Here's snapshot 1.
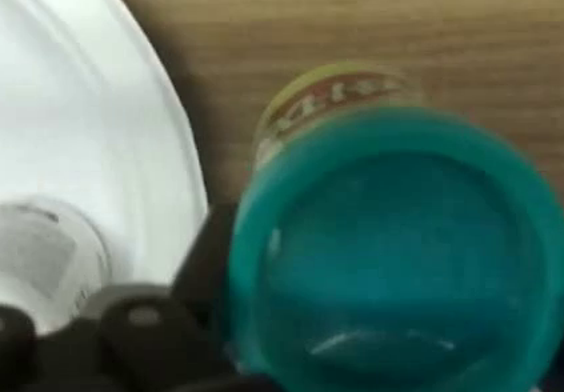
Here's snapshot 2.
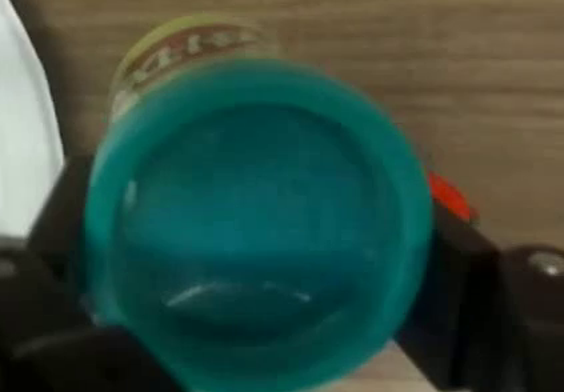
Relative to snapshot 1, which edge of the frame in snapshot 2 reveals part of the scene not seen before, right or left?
right
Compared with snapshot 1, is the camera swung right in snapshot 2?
yes
